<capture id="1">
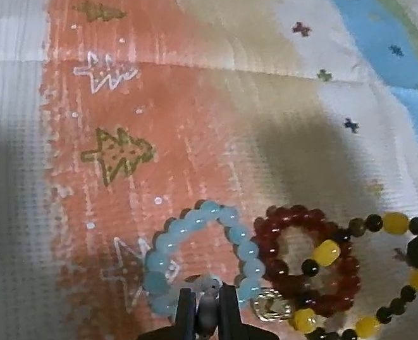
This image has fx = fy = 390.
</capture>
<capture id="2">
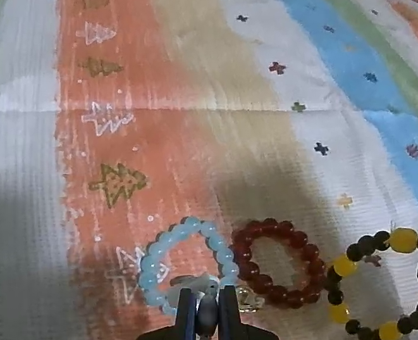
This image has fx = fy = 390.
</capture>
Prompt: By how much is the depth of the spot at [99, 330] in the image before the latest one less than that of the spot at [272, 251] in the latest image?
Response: 11.2cm

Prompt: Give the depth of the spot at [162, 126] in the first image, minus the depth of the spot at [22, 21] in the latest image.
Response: -12.7cm

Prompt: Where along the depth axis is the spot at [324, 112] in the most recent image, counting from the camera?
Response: roughly 39.7cm

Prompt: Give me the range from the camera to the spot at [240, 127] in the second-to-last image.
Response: roughly 26.4cm

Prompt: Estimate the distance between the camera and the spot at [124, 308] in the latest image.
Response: roughly 21.9cm

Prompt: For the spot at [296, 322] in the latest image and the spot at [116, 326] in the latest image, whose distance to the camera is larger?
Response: the spot at [296, 322] in the latest image

